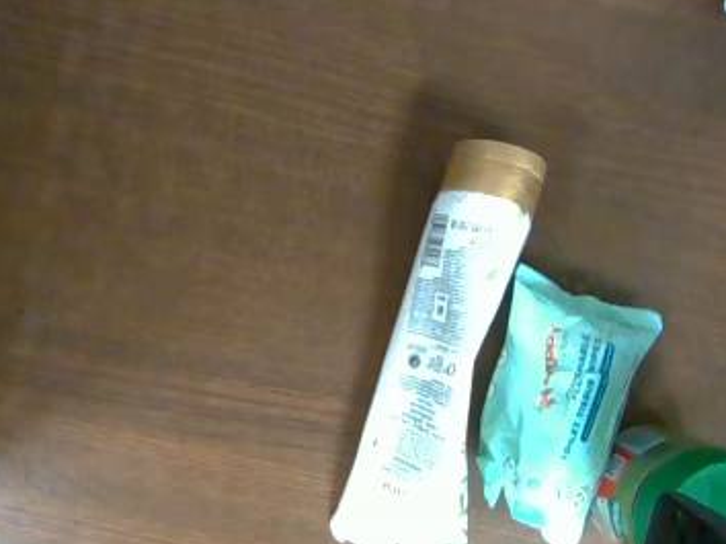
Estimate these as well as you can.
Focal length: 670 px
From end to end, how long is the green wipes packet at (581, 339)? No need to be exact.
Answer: 116 mm
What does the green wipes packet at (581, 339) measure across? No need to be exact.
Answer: 63 mm
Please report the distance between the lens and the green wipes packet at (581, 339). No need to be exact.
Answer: 320 mm
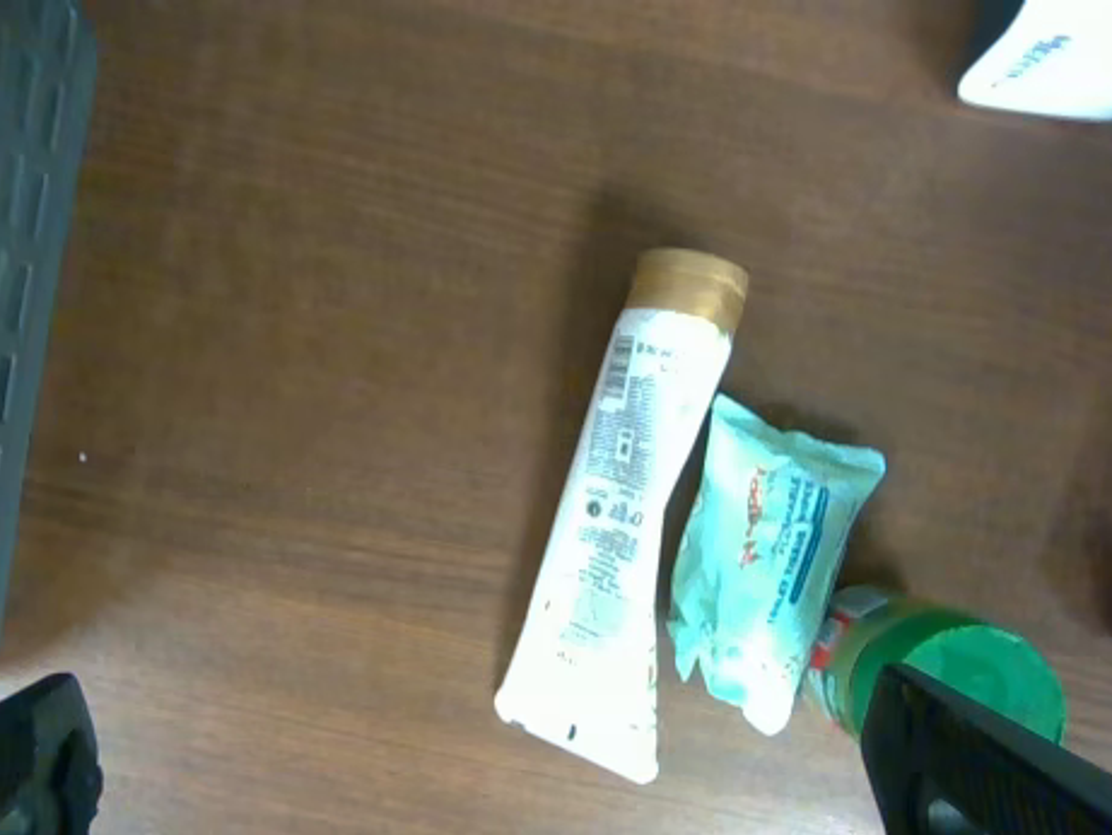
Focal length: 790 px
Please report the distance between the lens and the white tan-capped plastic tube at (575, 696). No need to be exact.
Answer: 326 mm
